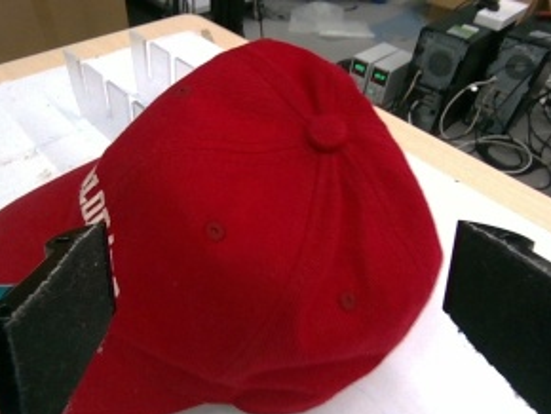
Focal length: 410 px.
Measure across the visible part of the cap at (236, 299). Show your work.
Actual size ≈ 14.9 cm
Edge pixels: (119, 137), (312, 405)
Size in pixels = √((312 - 119)² + (405 - 137)²) = 330 px
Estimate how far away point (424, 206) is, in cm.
18.1
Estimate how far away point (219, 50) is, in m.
0.505
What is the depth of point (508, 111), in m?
1.449
